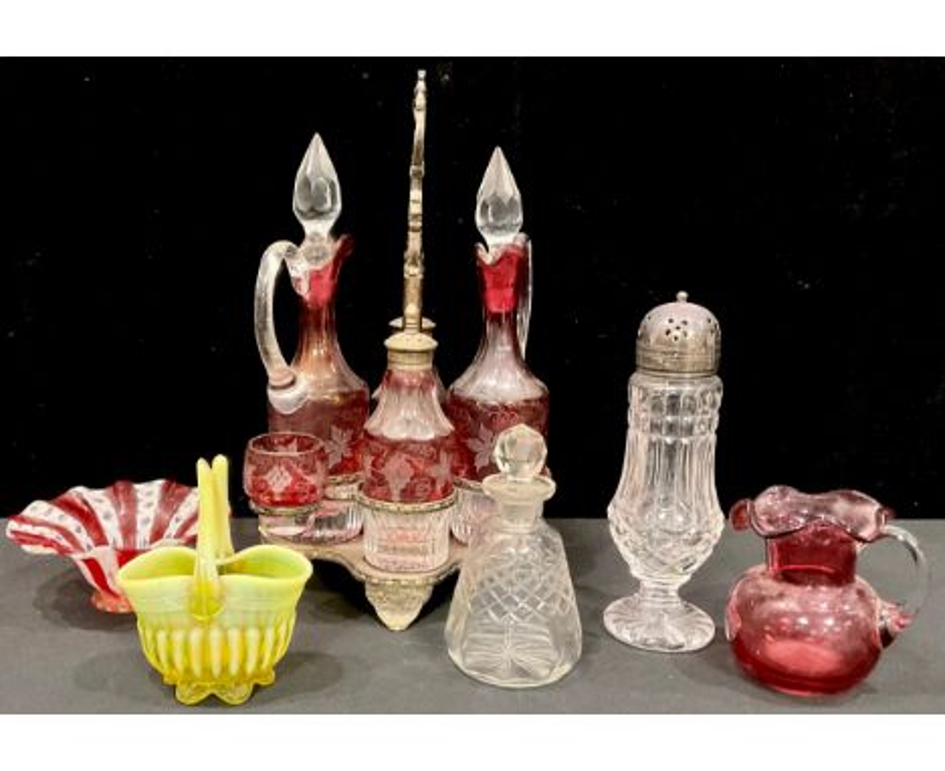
[request] Guess how far the cranberry glass jug at pixel [320, 350] is from the lens. Answer in centimetres. Reply in plain English.
[reply] Roughly 95.4 centimeters.
[request] Roughly how far is the silver plated pierced lid at pixel [679, 340] from the clear pointed glass stopper at pixel [497, 204] in the actual scene? Answer in centimetres. Reply in plain English.
[reply] Roughly 13.4 centimeters.
[request] From the camera, how far is the silver plated pierced lid at pixel [679, 340]? Answer in centimetres. Reply in plain English.
[reply] 86.5 centimeters.
